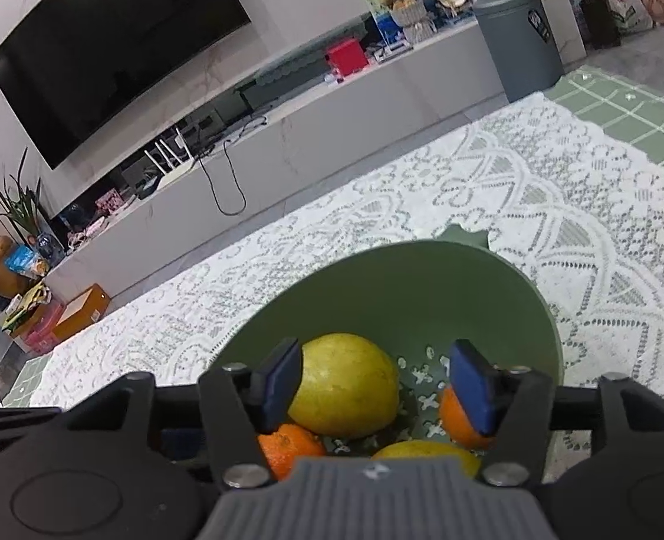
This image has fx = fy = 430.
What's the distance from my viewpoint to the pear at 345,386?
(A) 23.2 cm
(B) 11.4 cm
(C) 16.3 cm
A

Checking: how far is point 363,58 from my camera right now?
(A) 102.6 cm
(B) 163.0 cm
B

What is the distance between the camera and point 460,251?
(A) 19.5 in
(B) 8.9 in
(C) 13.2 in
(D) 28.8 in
B

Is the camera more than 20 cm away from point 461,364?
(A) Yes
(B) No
B

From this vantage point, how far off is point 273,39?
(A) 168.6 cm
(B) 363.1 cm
A

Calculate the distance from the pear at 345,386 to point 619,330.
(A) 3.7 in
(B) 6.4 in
B

